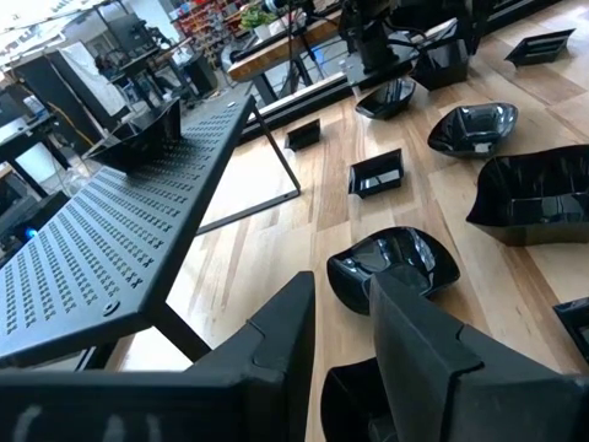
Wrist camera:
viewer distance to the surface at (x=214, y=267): 47.7 cm.
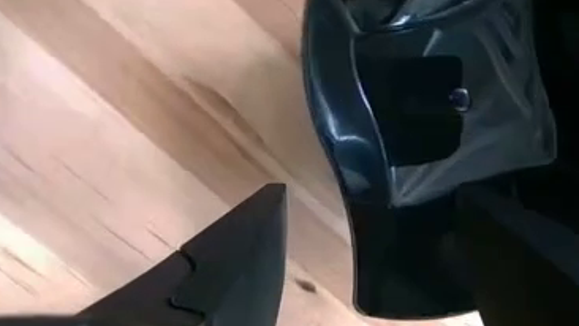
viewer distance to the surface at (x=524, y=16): 12.6 cm.
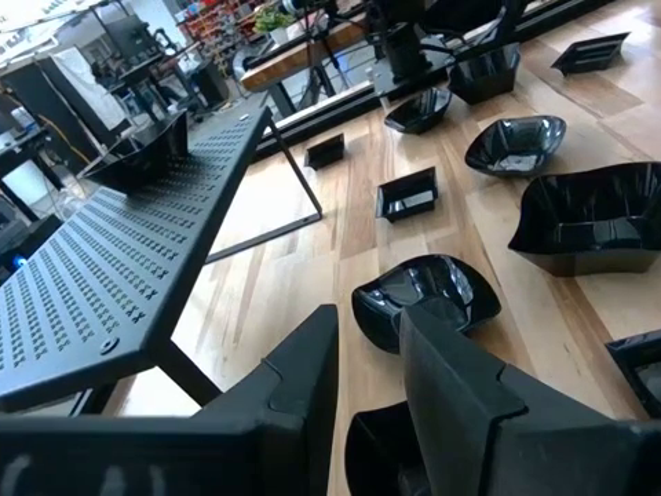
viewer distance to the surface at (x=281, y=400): 6.1 cm.
